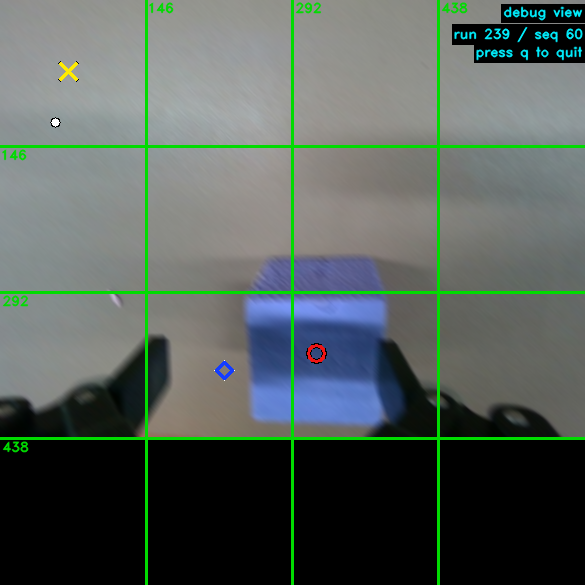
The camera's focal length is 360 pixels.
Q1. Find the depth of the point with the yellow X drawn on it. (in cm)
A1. 19.3 cm

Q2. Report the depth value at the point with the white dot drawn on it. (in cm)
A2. 20.0 cm

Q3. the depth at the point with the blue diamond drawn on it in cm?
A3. 22.7 cm

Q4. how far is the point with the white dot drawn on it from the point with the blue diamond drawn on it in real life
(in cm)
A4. 18.0 cm

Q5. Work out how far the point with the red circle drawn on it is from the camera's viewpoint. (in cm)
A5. 15.1 cm

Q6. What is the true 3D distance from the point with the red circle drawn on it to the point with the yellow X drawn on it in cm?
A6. 19.7 cm

